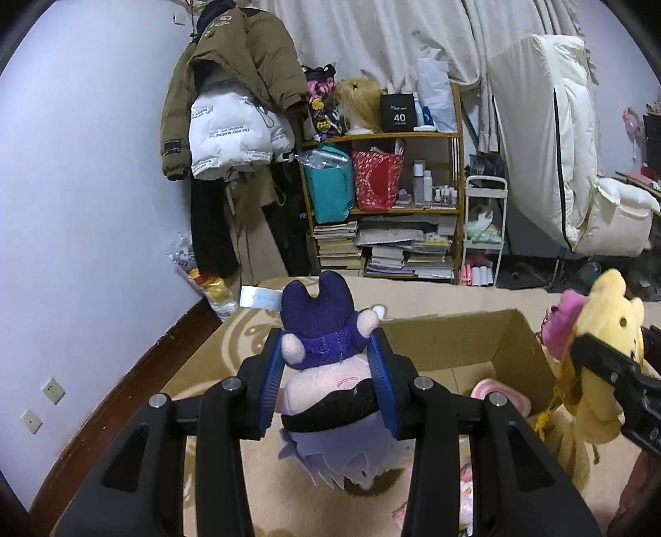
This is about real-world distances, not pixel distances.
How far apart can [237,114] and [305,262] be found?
763 millimetres

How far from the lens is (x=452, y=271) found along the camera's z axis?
1.091m

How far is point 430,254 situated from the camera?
1099mm

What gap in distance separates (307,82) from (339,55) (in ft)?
1.049

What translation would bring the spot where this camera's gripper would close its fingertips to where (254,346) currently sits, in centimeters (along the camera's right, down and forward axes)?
(-13.0, 10.2, 29.8)

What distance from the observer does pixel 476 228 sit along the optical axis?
95.1cm

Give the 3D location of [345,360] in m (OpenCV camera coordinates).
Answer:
(0.008, 0.040, 0.108)

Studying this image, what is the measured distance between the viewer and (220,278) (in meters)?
1.084

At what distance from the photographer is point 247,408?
70 mm

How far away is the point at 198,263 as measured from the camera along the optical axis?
100.7 centimetres

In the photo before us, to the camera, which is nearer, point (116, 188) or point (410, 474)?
point (410, 474)

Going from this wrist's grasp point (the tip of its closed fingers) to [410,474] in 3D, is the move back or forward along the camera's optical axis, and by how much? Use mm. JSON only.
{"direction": "forward", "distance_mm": 76}

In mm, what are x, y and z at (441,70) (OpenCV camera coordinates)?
(458, -797, 705)

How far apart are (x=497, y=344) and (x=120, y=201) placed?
1.231 meters

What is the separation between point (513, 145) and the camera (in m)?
0.680

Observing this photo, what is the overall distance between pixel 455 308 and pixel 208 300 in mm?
1097

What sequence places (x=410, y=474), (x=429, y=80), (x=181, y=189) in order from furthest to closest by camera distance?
(x=181, y=189), (x=429, y=80), (x=410, y=474)

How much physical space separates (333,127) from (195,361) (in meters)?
0.962

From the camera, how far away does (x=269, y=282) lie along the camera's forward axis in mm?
642

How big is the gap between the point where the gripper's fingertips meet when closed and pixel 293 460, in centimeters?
22.0

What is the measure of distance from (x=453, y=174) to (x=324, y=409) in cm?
122.4

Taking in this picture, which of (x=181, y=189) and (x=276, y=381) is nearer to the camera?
(x=276, y=381)

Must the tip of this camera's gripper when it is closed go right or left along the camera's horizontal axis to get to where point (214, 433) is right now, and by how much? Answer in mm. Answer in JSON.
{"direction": "left", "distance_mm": 30}

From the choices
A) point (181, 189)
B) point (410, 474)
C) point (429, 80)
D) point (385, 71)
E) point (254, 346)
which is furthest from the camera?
point (181, 189)

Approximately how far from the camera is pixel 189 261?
1.007m

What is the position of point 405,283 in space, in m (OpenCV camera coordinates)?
(0.173, 0.029, 0.543)

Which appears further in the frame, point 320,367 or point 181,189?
point 181,189
